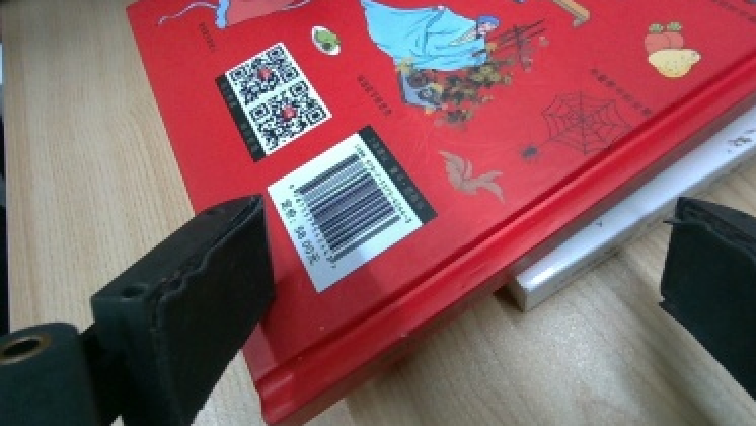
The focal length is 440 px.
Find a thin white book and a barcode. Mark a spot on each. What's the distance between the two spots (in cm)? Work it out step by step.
Thin white book: pixel (698, 171), depth ≈ 12.0 cm
Barcode: pixel (349, 205), depth ≈ 9.9 cm
Difference in the image plane ≈ 9.2 cm
Depth difference = 12.0 - 9.9 = 2.1 cm
Distance = √(difference in the image plane² + depth difference²) = √(9.2² + 2.1²) = 9.4 cm
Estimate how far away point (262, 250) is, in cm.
8.3
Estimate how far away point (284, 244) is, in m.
0.10
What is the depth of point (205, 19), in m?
0.16
